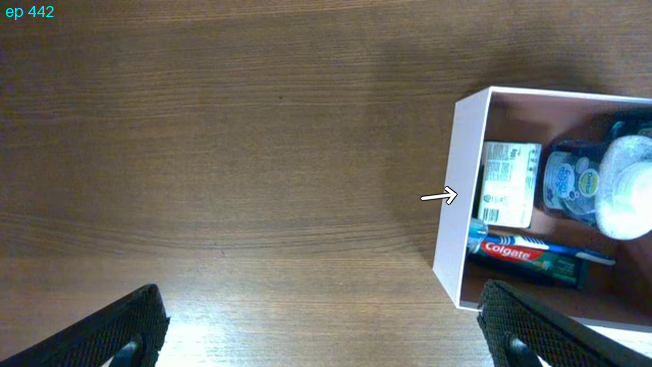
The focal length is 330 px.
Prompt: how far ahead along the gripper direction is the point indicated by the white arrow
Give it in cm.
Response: 21.7 cm in the pointing direction.

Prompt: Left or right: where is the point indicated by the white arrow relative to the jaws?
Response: Right!

